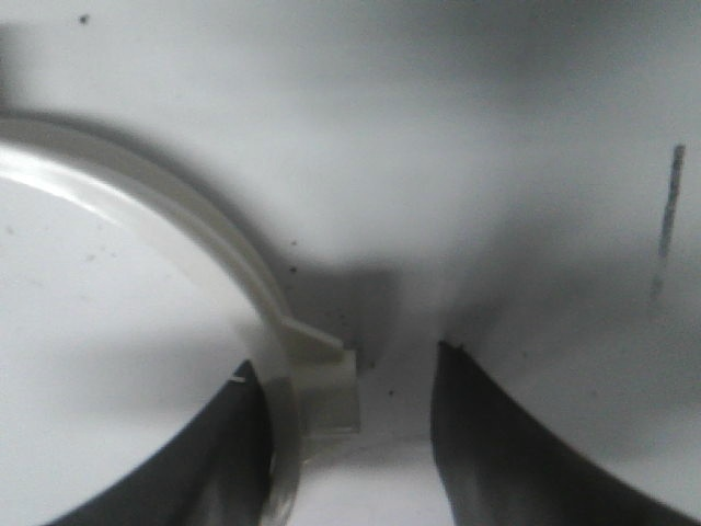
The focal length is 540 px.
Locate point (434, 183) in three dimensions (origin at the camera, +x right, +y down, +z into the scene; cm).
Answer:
(1.8, -1.4, 11.3)

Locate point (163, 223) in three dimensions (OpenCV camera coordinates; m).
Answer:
(-0.033, -0.005, 0.097)

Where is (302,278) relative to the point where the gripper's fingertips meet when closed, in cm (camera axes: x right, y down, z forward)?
(-1.3, -2.6, 0.2)

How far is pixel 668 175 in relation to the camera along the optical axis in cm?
11.5

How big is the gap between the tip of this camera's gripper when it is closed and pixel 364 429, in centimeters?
2.1

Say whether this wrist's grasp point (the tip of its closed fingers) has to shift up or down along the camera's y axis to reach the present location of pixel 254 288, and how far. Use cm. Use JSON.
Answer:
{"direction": "up", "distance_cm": 2.4}

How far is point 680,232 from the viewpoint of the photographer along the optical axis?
119 millimetres

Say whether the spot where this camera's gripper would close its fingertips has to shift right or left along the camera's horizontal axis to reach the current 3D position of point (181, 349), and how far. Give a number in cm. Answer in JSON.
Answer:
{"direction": "left", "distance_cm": 4.1}

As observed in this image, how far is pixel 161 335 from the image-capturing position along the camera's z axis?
0.121 meters

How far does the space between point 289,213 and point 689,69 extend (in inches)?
3.34

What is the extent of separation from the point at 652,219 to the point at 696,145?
1.7cm

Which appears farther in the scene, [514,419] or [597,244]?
[597,244]

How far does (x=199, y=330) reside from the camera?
0.395ft

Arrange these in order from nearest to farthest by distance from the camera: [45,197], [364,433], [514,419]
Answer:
[514,419], [45,197], [364,433]

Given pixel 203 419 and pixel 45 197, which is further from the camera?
pixel 45 197

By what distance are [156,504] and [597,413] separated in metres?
0.109

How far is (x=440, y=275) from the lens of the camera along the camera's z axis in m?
0.120

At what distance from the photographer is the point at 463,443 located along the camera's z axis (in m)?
0.094

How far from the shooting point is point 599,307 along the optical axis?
12.5cm

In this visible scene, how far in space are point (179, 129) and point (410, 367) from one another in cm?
7.3

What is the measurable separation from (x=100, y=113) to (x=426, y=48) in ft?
0.212

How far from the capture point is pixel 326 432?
112 mm

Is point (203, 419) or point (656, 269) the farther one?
point (656, 269)

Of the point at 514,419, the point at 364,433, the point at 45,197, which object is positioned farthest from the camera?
the point at 364,433

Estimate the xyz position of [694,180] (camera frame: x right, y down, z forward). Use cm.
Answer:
(7.4, -1.5, 11.5)

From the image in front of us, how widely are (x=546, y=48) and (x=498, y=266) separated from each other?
0.045m

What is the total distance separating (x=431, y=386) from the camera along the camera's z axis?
5.10 inches
